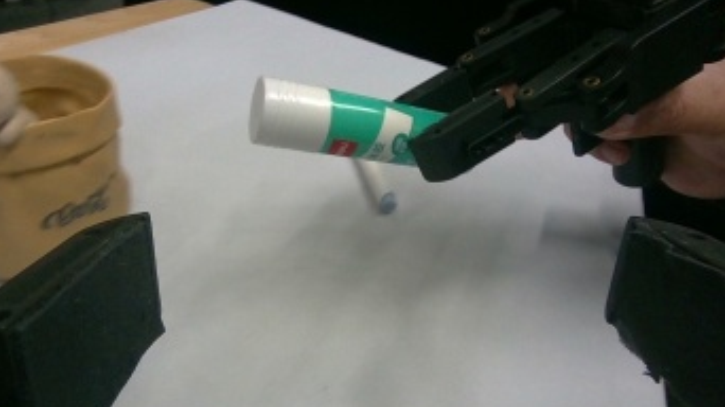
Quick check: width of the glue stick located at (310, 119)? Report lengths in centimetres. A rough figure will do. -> 2 centimetres.
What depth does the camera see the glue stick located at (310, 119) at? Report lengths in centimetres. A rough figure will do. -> 17 centimetres.
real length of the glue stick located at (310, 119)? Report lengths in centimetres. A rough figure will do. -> 6 centimetres.
